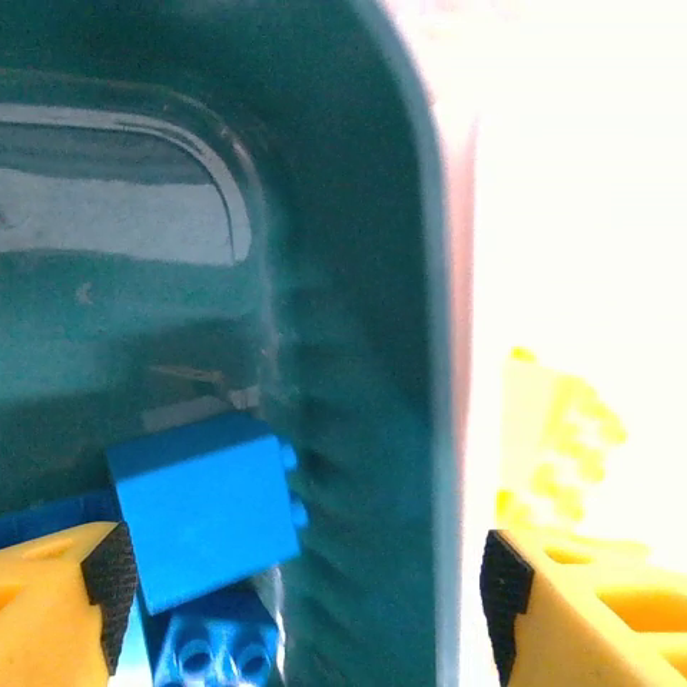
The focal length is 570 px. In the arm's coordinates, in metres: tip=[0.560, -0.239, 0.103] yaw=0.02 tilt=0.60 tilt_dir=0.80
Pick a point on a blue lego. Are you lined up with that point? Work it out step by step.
Blue lego: pixel (213, 514)
Spot straight below the gripper: (230, 487)
Error right in the picture ≈ -0.004 m
Error up in the picture ≈ -0.006 m
Picture right, in the arm's axes = (cos(yaw), sin(yaw)) = (cos(0.02), sin(0.02)) = (1.000, 0.020)
Picture up, in the arm's axes = (-sin(yaw), cos(yaw)) = (-0.020, 1.000)
Move = error right · picture right + error up · picture up = -0.004 · (1.000, 0.020) + (-0.006) · (-0.020, 1.000) = (-0.004, -0.006) m
New position = tip + move = (0.560, -0.239) + (-0.004, -0.006) = (0.556, -0.245) m
Length of the move = √((-0.004)² + (-0.006)²) = 0.007 m
Lined up (within 0.02 m)? 0.007 < 0.02, so yes
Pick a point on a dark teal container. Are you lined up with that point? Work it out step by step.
Dark teal container: pixel (133, 206)
Spot straight below the gripper: (230, 487)
Error right in the picture ≈ -0.017 m
Error up in the picture ≈ 0.069 m
Picture right, in the arm's axes = (cos(yaw), sin(yaw)) = (cos(0.02), sin(0.02)) = (1.000, 0.020)
Picture up, in the arm's axes = (-sin(yaw), cos(yaw)) = (-0.020, 1.000)
Move = error right · picture right + error up · picture up = -0.017 · (1.000, 0.020) + 0.069 · (-0.020, 1.000) = (-0.018, 0.069) m
New position = tip + move = (0.560, -0.239) + (-0.018, 0.069) = (0.542, -0.170) m
Length of the move = √((-0.018)² + 0.069²) = 0.071 m
Lined up (within 0.02 m)? 0.071 ≥ 0.02, so no
